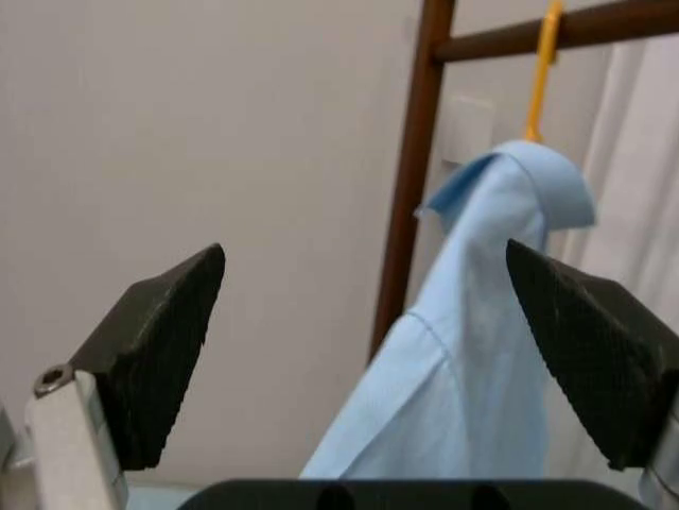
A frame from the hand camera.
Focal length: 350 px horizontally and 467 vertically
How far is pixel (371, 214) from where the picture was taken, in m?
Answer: 0.608 metres
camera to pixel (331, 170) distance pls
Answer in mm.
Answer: 586 millimetres
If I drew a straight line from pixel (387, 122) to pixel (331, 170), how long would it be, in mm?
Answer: 113 millimetres
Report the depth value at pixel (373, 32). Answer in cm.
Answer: 55.2 centimetres
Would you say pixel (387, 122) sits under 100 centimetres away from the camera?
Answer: Yes
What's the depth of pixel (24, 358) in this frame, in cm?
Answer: 59.3 centimetres
